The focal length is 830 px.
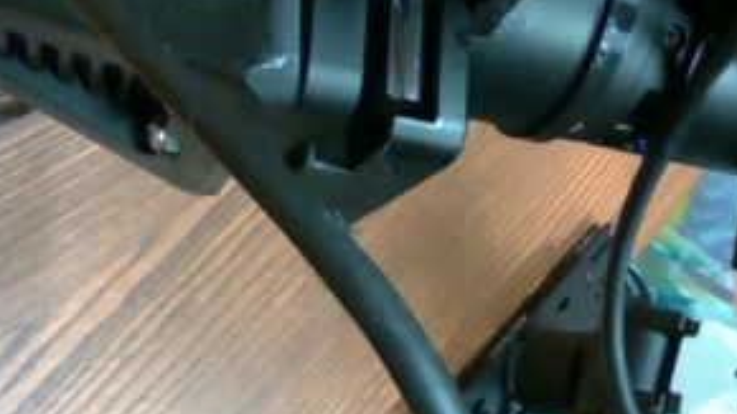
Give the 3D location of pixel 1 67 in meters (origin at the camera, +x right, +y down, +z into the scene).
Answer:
(-0.061, -0.024, 0.153)

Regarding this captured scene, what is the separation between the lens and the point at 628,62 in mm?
160

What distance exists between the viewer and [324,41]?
12.8cm

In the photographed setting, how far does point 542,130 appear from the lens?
17.1 centimetres

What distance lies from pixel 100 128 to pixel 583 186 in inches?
22.02

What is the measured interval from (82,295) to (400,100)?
352mm

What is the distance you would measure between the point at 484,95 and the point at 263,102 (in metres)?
0.051

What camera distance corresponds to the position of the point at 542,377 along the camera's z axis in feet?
1.735

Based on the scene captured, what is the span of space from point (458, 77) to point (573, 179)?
551mm

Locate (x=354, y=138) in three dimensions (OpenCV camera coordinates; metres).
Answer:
(-0.002, -0.011, 0.140)

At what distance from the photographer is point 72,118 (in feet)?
0.527

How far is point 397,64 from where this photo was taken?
0.435 ft

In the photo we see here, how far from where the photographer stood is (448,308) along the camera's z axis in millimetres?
580

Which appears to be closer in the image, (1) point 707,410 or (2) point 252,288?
(1) point 707,410

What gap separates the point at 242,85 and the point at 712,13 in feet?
0.322

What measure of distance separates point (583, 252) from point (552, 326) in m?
0.076

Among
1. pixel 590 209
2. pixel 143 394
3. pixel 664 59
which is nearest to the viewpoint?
pixel 664 59

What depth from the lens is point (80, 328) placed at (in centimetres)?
44.4

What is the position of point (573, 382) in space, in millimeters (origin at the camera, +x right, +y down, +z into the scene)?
(129, 111, 505)

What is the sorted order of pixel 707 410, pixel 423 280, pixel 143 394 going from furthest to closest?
pixel 423 280 > pixel 143 394 > pixel 707 410

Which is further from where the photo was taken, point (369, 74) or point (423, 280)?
point (423, 280)

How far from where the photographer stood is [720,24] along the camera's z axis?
0.161 meters

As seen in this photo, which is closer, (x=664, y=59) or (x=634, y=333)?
(x=664, y=59)
